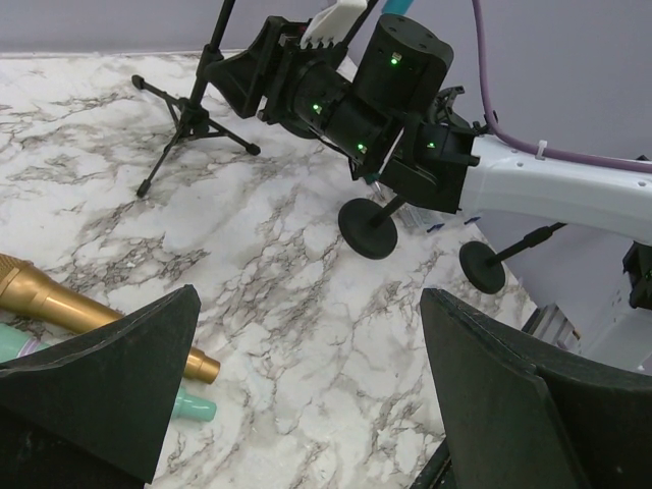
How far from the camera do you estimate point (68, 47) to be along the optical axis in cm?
53.0

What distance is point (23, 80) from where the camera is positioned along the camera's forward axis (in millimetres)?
477

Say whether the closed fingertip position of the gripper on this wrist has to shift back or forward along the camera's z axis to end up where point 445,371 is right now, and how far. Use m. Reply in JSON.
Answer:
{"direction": "back", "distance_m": 0.029}

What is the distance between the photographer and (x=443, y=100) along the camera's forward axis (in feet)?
1.724

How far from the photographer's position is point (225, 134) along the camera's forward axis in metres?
0.572

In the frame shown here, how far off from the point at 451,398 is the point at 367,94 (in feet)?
0.908

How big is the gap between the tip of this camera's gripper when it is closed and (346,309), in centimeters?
42.1

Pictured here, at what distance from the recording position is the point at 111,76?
21.42 inches

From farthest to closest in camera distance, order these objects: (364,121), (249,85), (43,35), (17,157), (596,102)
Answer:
(596,102) > (43,35) > (17,157) > (249,85) > (364,121)

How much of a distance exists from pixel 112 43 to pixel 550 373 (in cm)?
68.2

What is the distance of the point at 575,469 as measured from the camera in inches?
2.51

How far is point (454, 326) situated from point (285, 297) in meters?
0.421

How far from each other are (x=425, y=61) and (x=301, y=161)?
0.376m

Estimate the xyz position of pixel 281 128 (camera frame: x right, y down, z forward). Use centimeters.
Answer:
(-7.9, -20.2, 67.0)

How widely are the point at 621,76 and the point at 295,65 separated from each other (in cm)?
57.6

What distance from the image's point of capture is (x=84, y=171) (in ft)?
1.515

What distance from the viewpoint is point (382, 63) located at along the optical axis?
1.018 ft

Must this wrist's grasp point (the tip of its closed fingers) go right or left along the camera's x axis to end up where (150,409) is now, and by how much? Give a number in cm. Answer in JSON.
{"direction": "left", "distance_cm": 4.2}

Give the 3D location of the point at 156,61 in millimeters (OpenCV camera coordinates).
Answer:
(-262, -285, 600)

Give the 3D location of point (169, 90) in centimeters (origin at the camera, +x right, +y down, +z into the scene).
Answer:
(-23.6, -23.6, 58.7)

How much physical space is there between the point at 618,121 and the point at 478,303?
379 millimetres

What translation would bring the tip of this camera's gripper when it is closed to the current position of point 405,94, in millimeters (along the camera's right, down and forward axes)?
(69, -144, 172)

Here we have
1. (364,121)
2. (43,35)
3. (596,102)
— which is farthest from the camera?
(596,102)

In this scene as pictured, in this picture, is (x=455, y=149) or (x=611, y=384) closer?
(x=611, y=384)

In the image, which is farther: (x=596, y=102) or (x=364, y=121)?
(x=596, y=102)

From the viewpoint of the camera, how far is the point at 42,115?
1.536 feet

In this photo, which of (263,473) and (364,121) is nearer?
(364,121)
